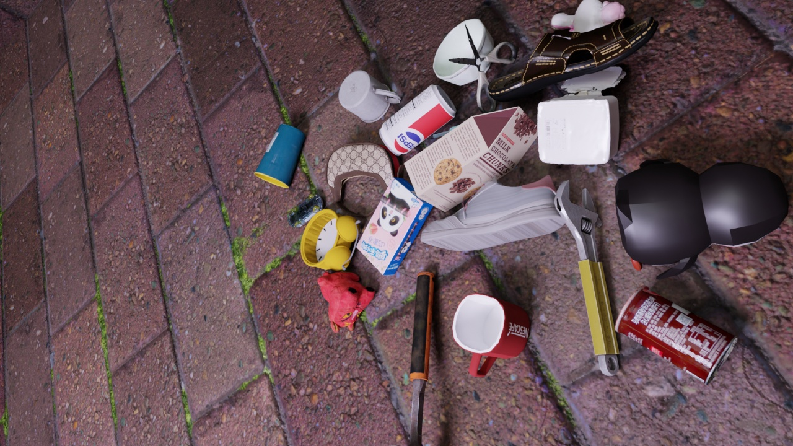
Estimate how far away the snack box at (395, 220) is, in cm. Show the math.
Edge pixels: (413, 189), (372, 264)
Real span across the line of sight ≈ 15.2 cm
Span in pixels = √((413 − 372)² + (264 − 189)²) = 85 px
Focal length ≈ 570 px
Distance = focal length × real span / span in pixels = 570 × 15.2 / 85 = 101.9 cm
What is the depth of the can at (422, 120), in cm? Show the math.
Edge pixels: (385, 146), (448, 96)
Real span across the line of sight ≈ 14.5 cm
Span in pixels = √((448 − 385)² + (146 − 96)²) = 80 px
Distance = focal length × real span / span in pixels = 570 × 14.5 / 80 = 103.3 cm
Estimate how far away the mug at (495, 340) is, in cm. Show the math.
Edge pixels: (482, 294), (482, 377)
Real span across the line of sight ≈ 12.1 cm
Span in pixels = 377 − 294 = 83 px
Distance = focal length × real span / span in pixels = 570 × 12.1 / 83 = 83.1 cm
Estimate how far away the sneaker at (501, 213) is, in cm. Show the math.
Edge pixels: (422, 230), (555, 200)
Real span across the line of sight ≈ 21.3 cm
Span in pixels = √((555 − 422)² + (230 − 200)²) = 136 px
Distance = focal length × real span / span in pixels = 570 × 21.3 / 136 = 89.3 cm
